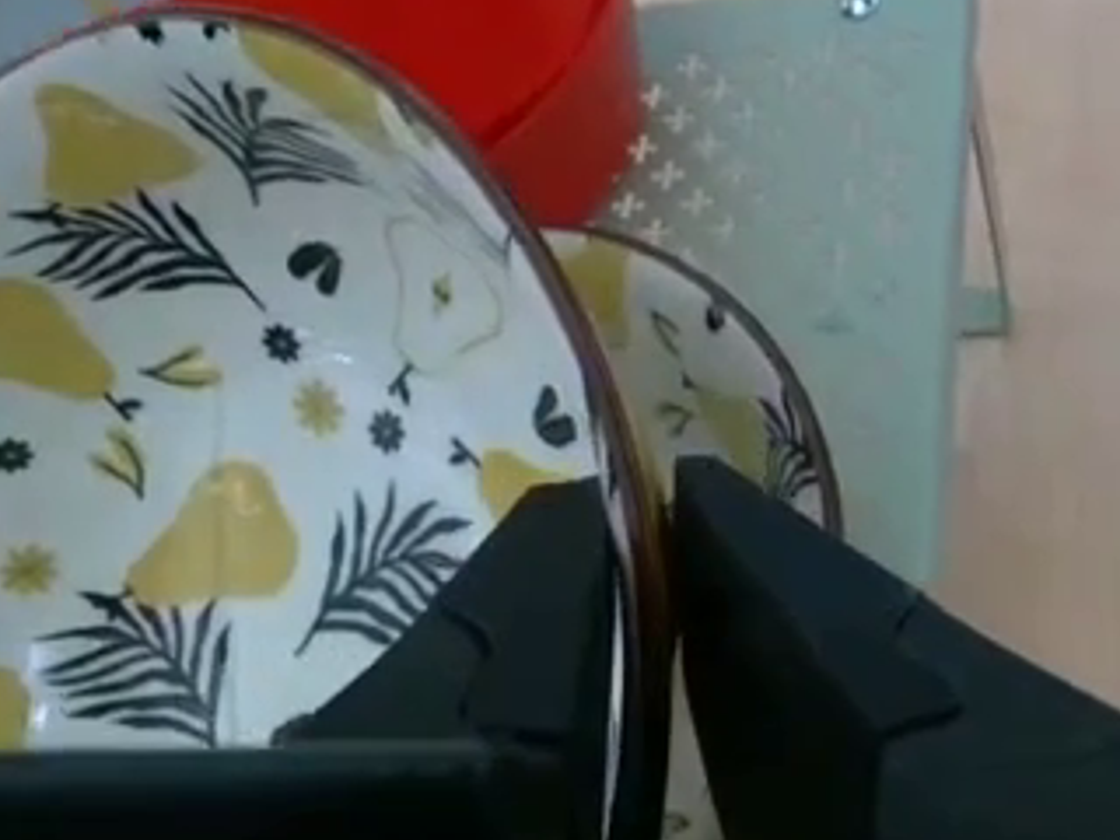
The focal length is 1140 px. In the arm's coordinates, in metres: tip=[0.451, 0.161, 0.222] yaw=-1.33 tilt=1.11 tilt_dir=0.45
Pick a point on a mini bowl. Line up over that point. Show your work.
Mini bowl: pixel (148, 428)
Spot straight below the gripper: (624, 496)
Offset right in the picture ~ -0.073 m
Offset up in the picture ~ 0.034 m
Picture right, in the arm's axes = (cos(yaw), sin(yaw)) = (cos(-1.33), sin(-1.33)) = (0.238, -0.971)
Picture up, in the arm's axes = (-sin(yaw), cos(yaw)) = (0.971, 0.238)
Move = offset right * picture right + offset up * picture up = -0.073 * (0.238, -0.971) + 0.034 * (0.971, 0.238) = (0.016, 0.079) m
Goal = tip + move = (0.451, 0.161) + (0.016, 0.079) = (0.467, 0.240) m
Length of the move = sqrt(0.016**2 + 0.079**2) = 0.081 m
Lined up before moving (within 0.02 m)? 0.081 >= 0.02, so no
